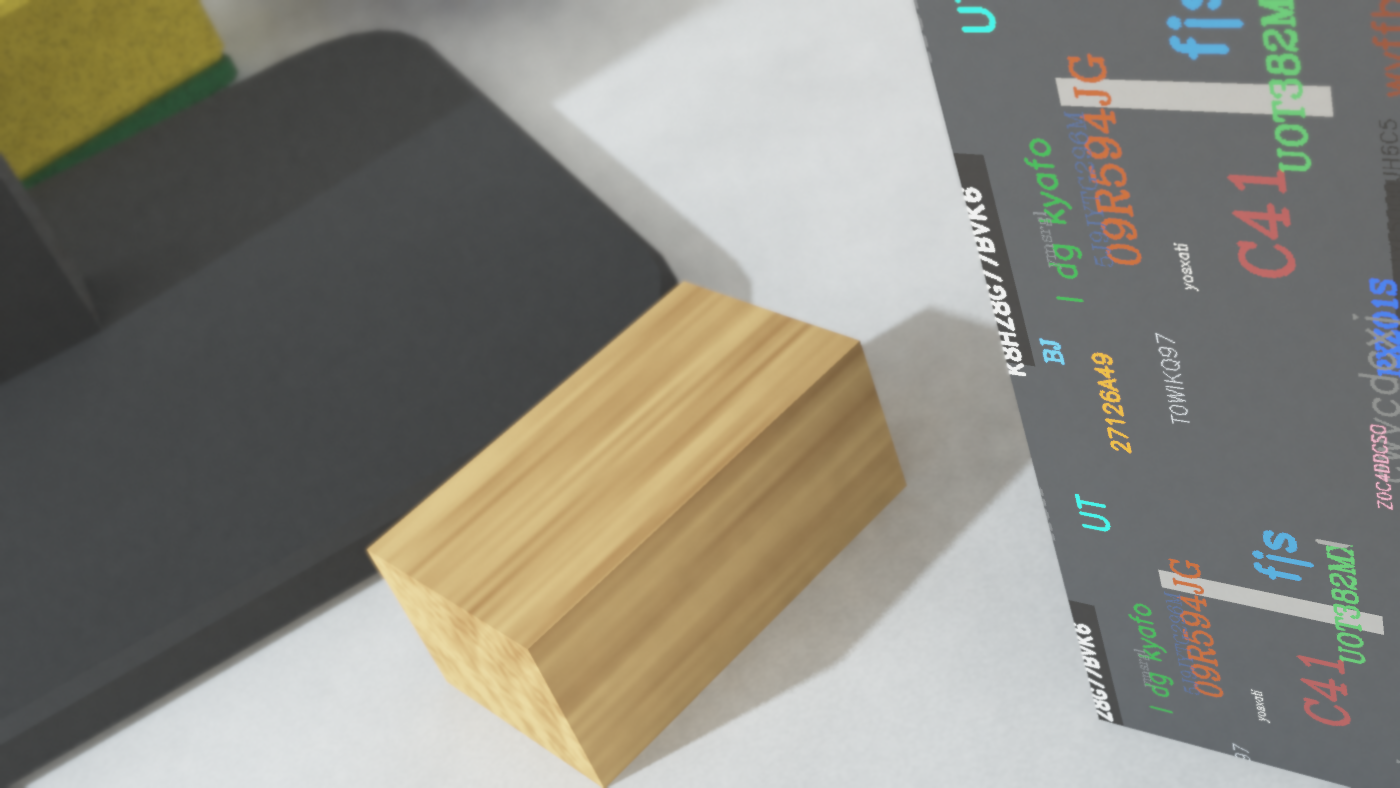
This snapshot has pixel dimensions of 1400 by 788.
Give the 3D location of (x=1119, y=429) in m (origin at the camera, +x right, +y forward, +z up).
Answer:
(0.036, 0.147, -0.003)

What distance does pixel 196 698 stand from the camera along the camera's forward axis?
228mm

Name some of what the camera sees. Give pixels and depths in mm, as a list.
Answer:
- block (645, 523): 188 mm

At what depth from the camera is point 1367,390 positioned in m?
0.129

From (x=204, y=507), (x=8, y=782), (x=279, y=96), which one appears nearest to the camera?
(x=8, y=782)

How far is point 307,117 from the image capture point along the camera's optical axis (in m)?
0.339

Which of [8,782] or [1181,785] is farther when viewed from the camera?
[8,782]

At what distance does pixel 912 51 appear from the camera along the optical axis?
0.304 m

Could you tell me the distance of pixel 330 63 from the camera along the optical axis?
357 millimetres

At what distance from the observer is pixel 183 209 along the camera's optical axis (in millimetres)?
324

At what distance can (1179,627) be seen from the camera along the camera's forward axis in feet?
0.527

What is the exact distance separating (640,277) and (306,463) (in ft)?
0.185

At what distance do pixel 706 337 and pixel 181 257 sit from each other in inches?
5.38

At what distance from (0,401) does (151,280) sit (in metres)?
0.034

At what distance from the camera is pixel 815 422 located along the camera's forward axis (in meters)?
0.201

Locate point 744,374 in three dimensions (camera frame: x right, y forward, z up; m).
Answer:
(0.005, 0.204, 0.002)

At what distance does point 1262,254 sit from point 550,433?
10.2cm

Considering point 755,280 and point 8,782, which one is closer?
point 8,782
